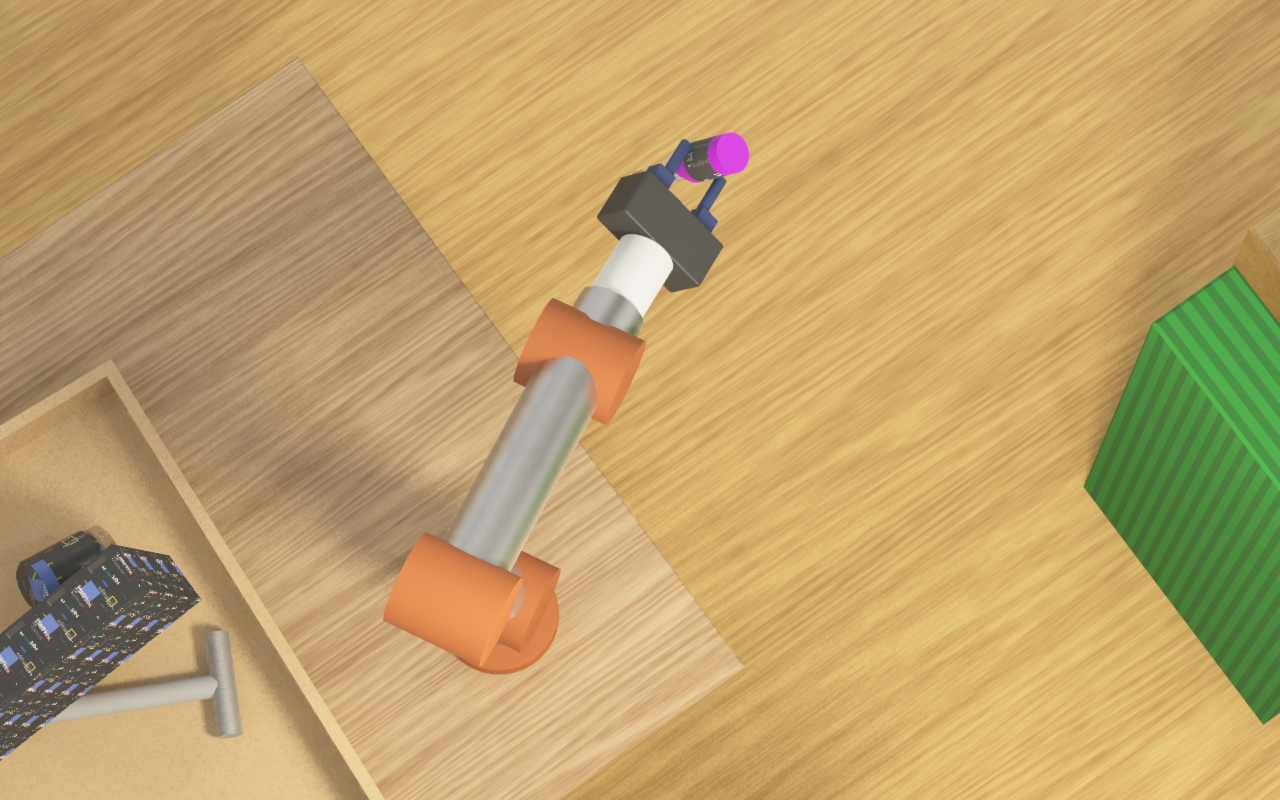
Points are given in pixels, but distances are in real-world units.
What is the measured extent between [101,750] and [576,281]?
1.027 m

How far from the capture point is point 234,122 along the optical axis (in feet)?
17.108

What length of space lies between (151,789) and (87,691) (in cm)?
12.5

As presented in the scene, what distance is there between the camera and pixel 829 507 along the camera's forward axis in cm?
573.9

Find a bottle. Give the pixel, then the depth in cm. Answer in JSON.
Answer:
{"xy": [713, 158], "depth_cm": 496.2}

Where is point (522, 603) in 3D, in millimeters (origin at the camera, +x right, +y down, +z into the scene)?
(-119, 206, 4890)

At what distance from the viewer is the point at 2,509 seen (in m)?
5.115

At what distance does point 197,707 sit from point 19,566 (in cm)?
24.2

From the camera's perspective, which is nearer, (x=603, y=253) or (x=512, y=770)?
(x=512, y=770)

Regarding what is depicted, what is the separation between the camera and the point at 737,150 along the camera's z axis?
4973 mm

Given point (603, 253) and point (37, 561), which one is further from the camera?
point (603, 253)

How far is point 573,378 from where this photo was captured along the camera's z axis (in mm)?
4813

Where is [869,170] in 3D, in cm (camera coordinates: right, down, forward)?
(27.7, -27.7, 583.4)

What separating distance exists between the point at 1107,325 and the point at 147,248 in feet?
4.098

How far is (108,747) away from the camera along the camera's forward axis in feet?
16.591

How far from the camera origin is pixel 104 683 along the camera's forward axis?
5.072 meters

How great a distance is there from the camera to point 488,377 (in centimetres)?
515.0
